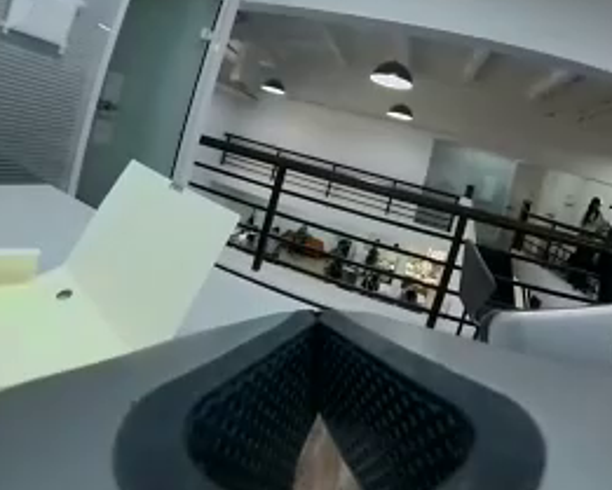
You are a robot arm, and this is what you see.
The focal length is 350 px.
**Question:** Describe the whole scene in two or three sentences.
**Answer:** Dark, textured gripper fingers meet at a point in the foreground, with a pale yellow object standing open on a light surface to the left. Behind them, a black railing overlooks a lower floor full of furniture and other items. Dome-shaped lamps hang from a white ceiling, and there is a glass partition at the upper left.

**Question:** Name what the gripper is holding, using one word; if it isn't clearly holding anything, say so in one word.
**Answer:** Unclear

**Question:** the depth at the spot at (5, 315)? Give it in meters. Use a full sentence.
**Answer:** In camera coordinates, the spot at (5, 315) has a depth of 0.44 m.

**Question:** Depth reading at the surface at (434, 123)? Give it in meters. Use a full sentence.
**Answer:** The surface at (434, 123) is at a depth of 4.99 m.

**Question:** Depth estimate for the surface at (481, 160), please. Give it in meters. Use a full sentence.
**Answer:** The surface at (481, 160) has a depth from the camera of 5.39 m.

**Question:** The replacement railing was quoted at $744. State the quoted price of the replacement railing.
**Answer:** $744

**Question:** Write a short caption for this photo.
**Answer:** A tilted gripper's-eye view from an upper floor looking past a black railing in a bright, modern interior.

